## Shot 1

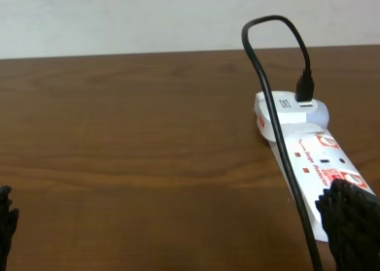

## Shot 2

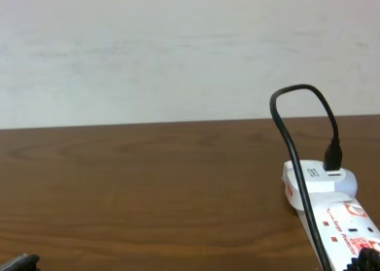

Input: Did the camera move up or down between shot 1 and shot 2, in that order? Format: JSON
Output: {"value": "up"}
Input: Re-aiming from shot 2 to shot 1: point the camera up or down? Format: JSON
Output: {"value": "down"}
